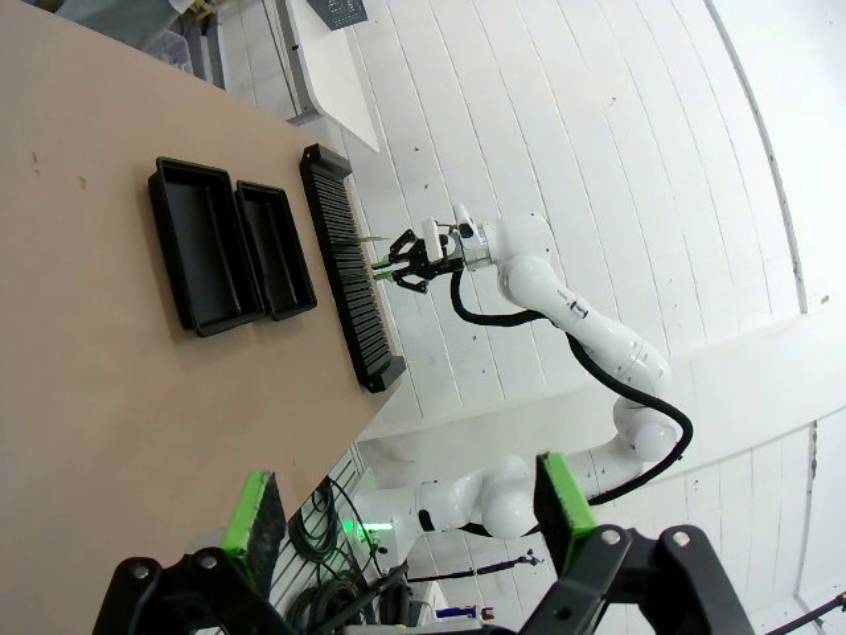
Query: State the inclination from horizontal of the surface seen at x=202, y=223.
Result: ~2°.
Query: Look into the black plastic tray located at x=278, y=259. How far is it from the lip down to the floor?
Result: ~2.5 cm.
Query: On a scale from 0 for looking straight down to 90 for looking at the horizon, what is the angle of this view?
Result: ~79°.
